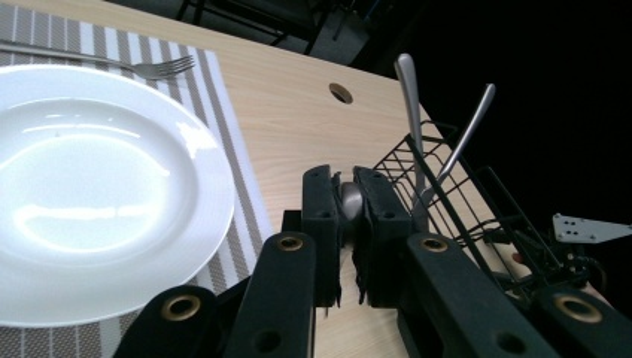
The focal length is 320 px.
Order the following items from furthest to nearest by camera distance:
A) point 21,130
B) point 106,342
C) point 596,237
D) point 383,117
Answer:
point 383,117 > point 596,237 > point 21,130 > point 106,342

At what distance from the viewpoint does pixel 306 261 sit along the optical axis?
66mm

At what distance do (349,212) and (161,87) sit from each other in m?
0.34

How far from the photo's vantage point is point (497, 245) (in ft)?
1.76

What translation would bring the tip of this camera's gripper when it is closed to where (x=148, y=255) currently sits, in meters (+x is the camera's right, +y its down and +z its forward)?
(-0.131, 0.048, 0.119)

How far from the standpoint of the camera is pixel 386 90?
26.08 inches

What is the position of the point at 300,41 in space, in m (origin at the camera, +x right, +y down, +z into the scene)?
(-0.095, -0.827, 1.931)

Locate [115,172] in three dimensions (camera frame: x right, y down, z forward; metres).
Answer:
(-0.168, -0.006, 0.270)

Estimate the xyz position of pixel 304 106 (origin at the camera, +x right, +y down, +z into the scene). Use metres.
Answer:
(-0.017, -0.107, 0.476)

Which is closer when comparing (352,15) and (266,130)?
(266,130)

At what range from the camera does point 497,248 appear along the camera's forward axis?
0.53 metres

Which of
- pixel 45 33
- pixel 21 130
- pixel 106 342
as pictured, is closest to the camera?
pixel 106 342

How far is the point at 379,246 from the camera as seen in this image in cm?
8.0

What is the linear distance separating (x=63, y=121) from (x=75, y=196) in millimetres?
67

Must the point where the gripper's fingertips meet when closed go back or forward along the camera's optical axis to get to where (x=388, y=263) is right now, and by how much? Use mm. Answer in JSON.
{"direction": "back", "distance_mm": 32}

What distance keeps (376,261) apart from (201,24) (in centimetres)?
167.7

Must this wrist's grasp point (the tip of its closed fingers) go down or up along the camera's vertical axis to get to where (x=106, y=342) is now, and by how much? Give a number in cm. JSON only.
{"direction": "down", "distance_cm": 9.9}

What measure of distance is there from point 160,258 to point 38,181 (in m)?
0.11

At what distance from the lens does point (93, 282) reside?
0.20 m

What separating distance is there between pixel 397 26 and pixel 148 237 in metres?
1.64

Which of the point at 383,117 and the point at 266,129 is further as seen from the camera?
the point at 383,117

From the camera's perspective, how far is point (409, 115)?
291 mm

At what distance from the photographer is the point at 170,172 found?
28.8cm

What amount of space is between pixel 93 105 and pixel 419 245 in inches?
11.86

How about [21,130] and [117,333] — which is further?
[21,130]

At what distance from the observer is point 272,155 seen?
384 millimetres

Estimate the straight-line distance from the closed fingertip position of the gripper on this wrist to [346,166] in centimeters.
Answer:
33.6
